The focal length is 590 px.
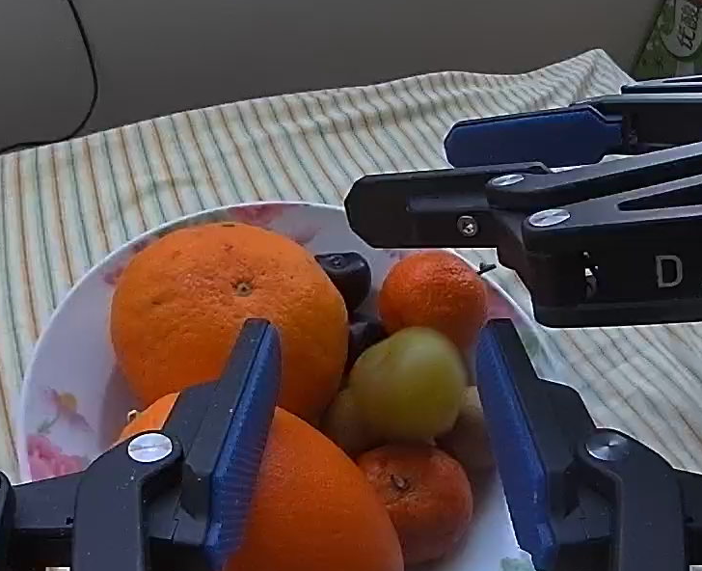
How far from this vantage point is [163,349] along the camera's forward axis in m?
0.156

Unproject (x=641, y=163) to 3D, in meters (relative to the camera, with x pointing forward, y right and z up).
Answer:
(0.098, 0.054, 0.021)

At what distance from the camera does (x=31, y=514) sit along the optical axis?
7.3cm

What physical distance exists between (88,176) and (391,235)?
18.8 cm

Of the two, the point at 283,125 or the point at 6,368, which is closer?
the point at 6,368

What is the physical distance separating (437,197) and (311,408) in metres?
0.075

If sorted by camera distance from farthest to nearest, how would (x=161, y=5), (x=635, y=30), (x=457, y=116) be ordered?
(x=635, y=30) → (x=161, y=5) → (x=457, y=116)

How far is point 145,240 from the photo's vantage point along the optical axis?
0.207m

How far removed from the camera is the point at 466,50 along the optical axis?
0.613 meters

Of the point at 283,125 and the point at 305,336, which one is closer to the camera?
the point at 305,336

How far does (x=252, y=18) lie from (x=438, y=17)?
0.669 ft

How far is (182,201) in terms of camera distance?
267mm

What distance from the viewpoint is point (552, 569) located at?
0.219 ft

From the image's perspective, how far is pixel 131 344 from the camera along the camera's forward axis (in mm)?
161

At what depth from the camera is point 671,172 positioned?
0.312 ft

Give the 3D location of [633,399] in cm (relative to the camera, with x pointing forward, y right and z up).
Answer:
(22.9, 11.7, -5.2)

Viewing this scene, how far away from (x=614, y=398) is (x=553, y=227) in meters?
0.170

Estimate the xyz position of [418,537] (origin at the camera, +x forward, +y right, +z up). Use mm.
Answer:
(155, 18, -71)

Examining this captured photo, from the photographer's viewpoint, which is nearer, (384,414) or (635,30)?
(384,414)

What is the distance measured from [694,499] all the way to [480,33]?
0.624m

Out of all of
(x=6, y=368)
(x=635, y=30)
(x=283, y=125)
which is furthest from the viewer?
(x=635, y=30)

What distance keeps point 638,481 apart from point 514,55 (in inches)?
26.55

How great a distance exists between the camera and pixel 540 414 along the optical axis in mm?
88
